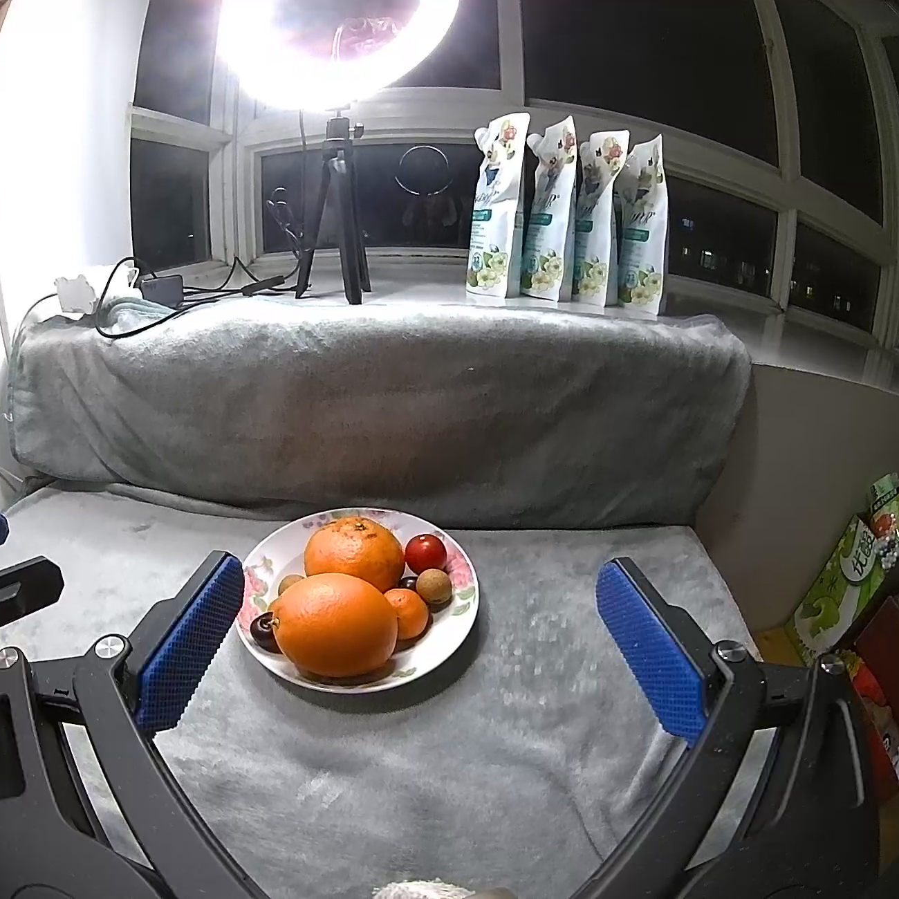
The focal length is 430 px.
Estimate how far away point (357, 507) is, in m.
0.388
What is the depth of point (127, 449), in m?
0.387
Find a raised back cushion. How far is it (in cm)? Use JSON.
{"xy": [379, 400], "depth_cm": 33.6}
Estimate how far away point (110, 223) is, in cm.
51.3
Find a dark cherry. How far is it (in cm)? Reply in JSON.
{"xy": [262, 631], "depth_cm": 23.9}
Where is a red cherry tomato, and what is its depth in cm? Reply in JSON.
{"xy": [425, 553], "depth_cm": 30.3}
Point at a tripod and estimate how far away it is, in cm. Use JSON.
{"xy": [348, 216], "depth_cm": 38.5}
